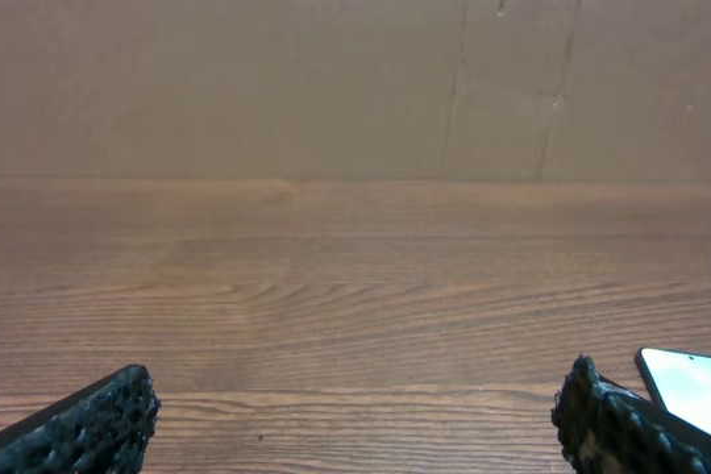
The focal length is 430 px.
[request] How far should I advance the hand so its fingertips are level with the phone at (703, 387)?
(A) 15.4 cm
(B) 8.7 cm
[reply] A
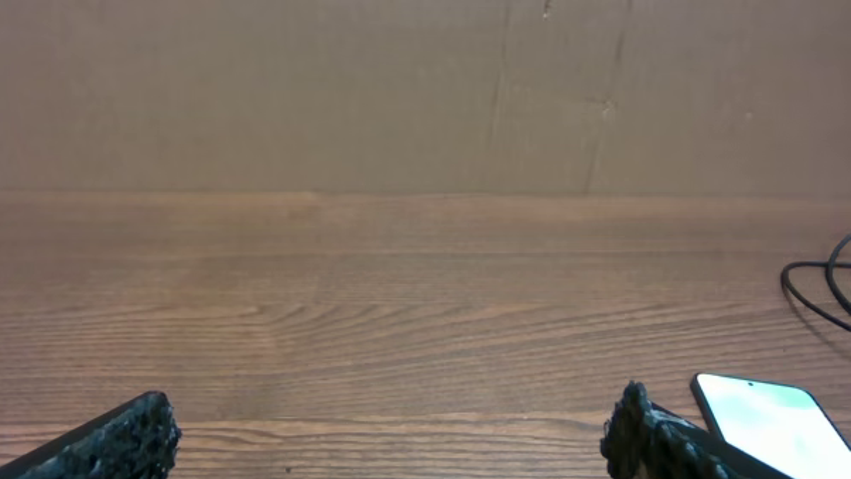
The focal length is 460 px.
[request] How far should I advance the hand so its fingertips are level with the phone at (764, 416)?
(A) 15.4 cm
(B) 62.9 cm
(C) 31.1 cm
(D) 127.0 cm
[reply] A
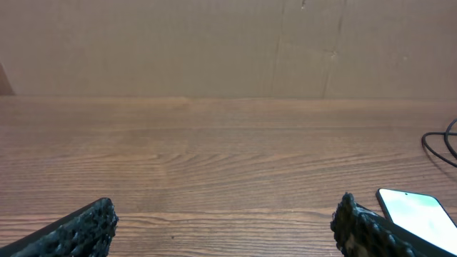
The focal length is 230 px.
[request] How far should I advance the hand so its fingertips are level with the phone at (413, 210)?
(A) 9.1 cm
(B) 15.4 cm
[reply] B
